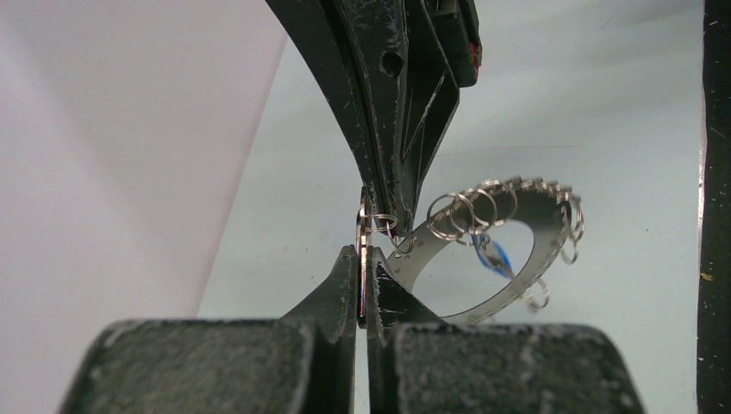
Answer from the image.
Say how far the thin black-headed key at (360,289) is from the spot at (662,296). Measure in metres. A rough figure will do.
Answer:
0.33 metres
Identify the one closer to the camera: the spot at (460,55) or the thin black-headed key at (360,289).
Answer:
the thin black-headed key at (360,289)
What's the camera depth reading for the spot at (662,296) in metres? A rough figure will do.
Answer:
0.30 metres
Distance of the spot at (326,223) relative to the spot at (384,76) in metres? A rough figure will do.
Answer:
0.44 metres
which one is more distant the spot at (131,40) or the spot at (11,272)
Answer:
the spot at (131,40)
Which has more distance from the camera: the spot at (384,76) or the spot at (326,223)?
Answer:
the spot at (326,223)
